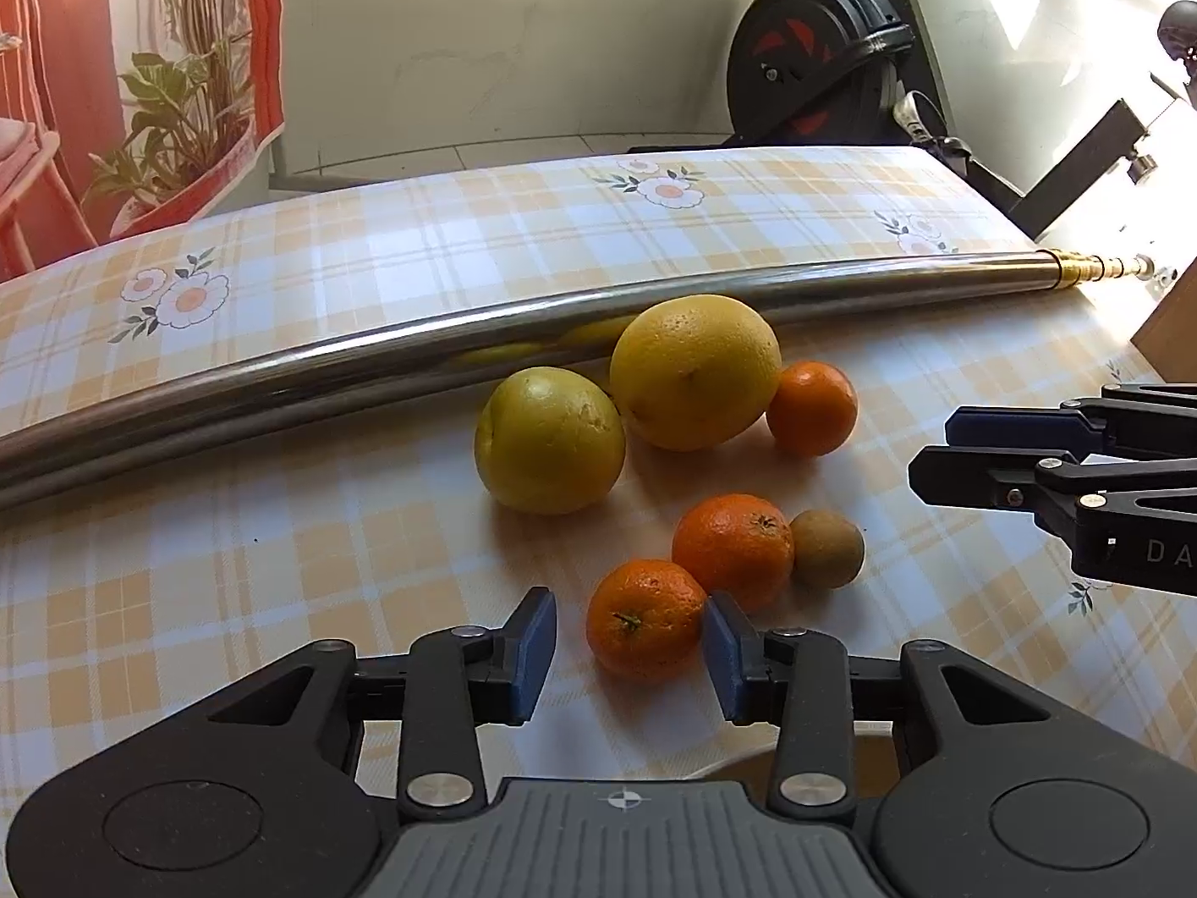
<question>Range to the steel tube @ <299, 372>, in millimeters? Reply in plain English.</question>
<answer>The steel tube @ <299, 372> lies at roughly 192 mm from the camera.</answer>
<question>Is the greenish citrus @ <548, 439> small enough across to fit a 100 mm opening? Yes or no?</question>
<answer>yes</answer>
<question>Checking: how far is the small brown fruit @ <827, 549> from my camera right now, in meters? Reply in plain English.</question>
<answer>The distance between the lens and the small brown fruit @ <827, 549> is 0.196 m.</answer>
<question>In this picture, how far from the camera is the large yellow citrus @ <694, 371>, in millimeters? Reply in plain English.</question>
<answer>The large yellow citrus @ <694, 371> sits 201 mm from the camera.</answer>
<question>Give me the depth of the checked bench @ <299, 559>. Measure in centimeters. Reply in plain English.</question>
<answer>From the viewpoint of this photo, the checked bench @ <299, 559> is 18.1 cm away.</answer>
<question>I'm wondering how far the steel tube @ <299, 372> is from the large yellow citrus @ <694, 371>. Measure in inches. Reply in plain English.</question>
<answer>The actual distance between the large yellow citrus @ <694, 371> and the steel tube @ <299, 372> is close to 5.2 in.</answer>
